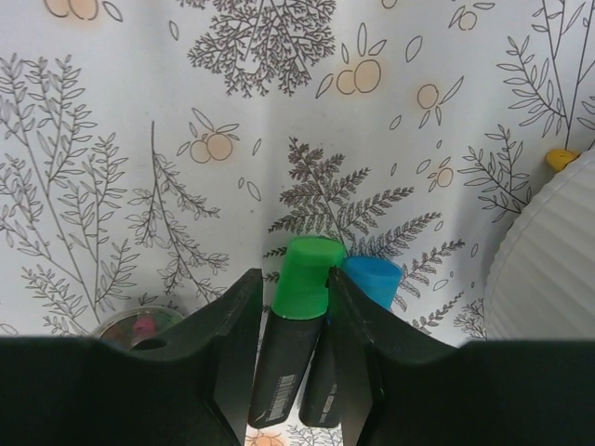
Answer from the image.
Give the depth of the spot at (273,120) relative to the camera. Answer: 135 millimetres
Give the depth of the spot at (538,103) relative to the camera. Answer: 137 millimetres
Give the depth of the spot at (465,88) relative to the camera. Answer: 133 millimetres
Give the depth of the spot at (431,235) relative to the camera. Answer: 160 millimetres
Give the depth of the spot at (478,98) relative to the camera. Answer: 135 millimetres
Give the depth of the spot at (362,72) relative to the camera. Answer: 129 millimetres
